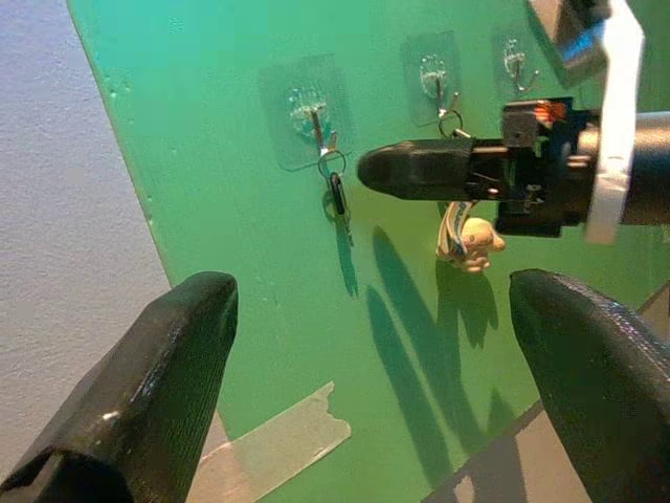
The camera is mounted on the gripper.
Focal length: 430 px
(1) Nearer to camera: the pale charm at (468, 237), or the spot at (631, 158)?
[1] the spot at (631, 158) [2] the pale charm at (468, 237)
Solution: 1
